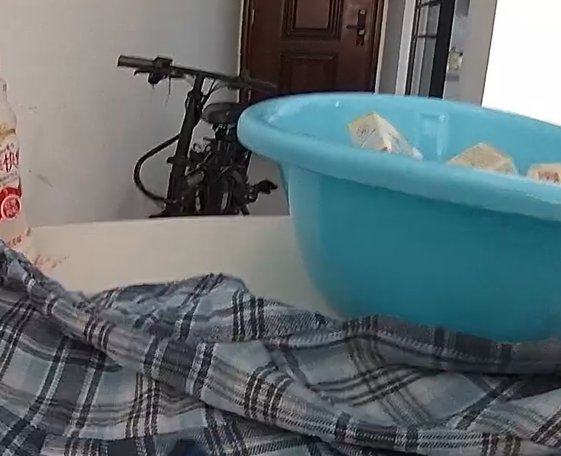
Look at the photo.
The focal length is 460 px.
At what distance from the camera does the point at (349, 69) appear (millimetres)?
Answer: around 3870 millimetres
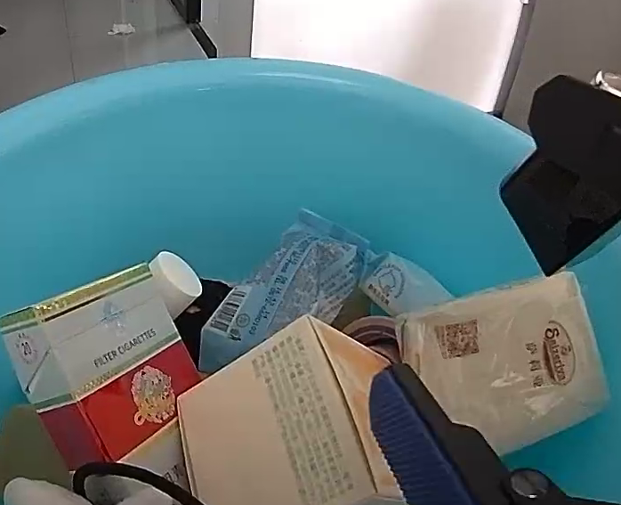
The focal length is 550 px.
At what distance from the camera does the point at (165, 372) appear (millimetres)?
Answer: around 171 millimetres
